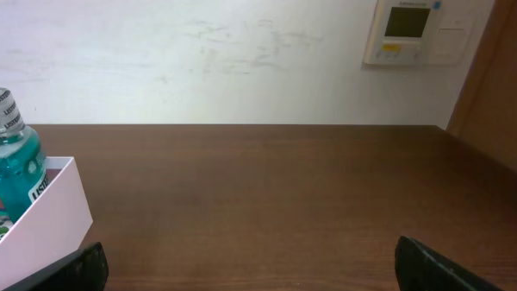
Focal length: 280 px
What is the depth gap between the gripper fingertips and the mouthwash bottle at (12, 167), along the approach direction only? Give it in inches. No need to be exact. 5
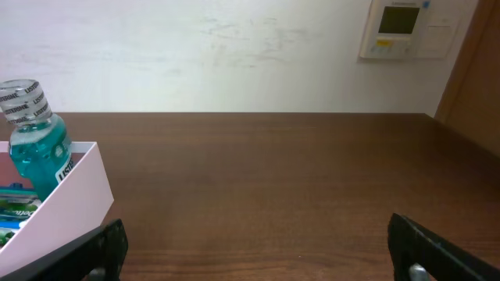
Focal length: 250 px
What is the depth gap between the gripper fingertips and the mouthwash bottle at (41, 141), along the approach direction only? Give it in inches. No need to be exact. 5
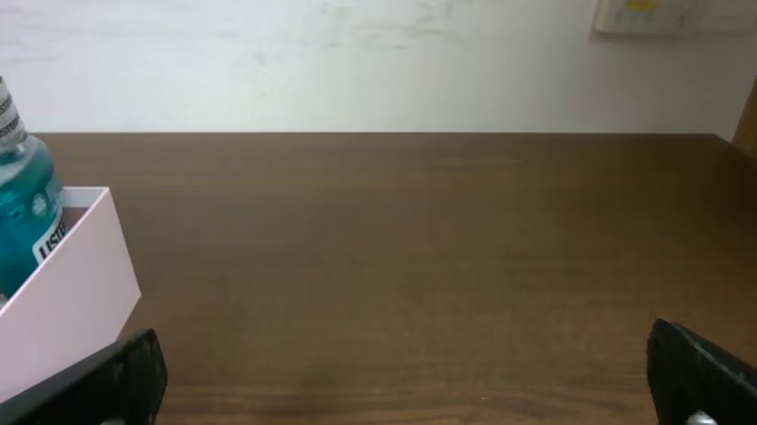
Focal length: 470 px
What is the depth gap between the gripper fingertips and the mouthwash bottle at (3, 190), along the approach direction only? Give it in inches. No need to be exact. 5
